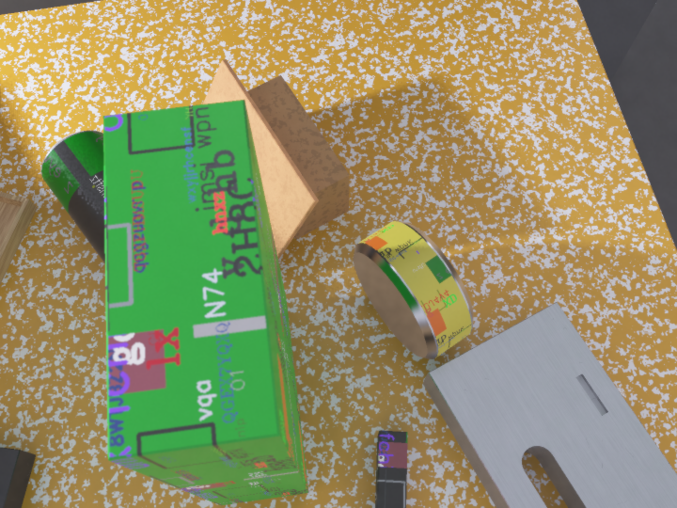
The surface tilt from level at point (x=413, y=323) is 89 deg.
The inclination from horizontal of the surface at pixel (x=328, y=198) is 90 deg.
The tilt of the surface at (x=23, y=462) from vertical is 0 deg.
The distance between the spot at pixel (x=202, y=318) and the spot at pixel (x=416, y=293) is 0.185 m.
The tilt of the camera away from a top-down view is 23 deg.
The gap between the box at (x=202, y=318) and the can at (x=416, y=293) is 0.047 m.
